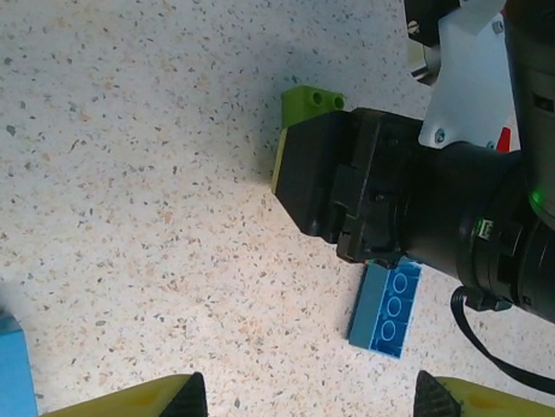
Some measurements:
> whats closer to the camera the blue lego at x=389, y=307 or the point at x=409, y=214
The point at x=409, y=214.
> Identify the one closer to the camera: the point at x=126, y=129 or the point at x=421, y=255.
The point at x=421, y=255.
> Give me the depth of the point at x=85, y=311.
Approx. 21.7 cm.
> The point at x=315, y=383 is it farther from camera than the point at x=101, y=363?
Yes.
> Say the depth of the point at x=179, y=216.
Approx. 24.4 cm.
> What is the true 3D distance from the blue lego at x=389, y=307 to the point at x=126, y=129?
Approx. 19.3 cm.
